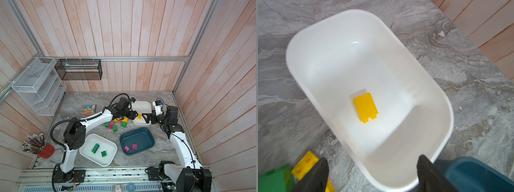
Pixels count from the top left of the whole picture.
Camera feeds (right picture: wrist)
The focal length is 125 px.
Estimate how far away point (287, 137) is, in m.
0.19
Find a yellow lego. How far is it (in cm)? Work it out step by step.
Location: (365, 107)
Edge pixels: (360, 95), (370, 117)
Apparent span = √((370 - 360)² + (117 - 95)²) = 24 px
Real span ≈ 3.9 cm
Depth = focal length · real span / apparent span = 125 · 3.9 / 24 = 20.3 cm
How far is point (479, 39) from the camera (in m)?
0.41
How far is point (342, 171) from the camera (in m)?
0.19
